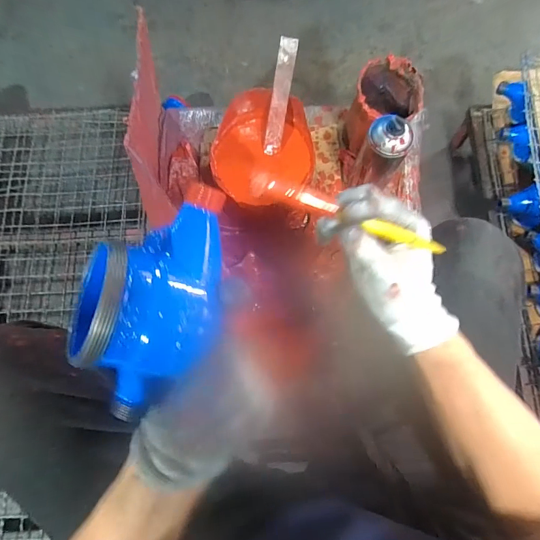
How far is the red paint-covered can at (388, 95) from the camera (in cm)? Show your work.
Edges: (408, 59), (351, 153)
Actual size ~ 18.6 cm
Size in pixels = sqrt((408 - 351)**2 + (153 - 59)**2) = 110 px
Focal length ~ 370 px
Depth = focal length * actual size / size in pixels = 370 * 18.6 / 110 = 62.6 cm
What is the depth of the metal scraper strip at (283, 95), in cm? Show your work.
Edges: (290, 37), (271, 155)
Actual size ~ 17.7 cm
Size in pixels = sqrt((290 - 271)**2 + (155 - 37)**2) = 120 px
Depth = focal length * actual size / size in pixels = 370 * 17.7 / 120 = 54.6 cm
